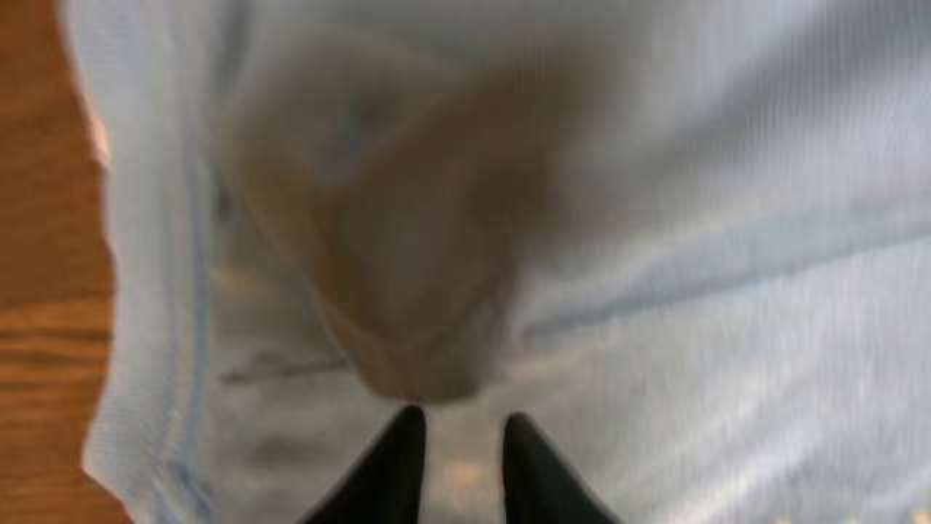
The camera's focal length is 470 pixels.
Measured at the fingertips, my distance to the fabric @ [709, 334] is 6.0 cm.
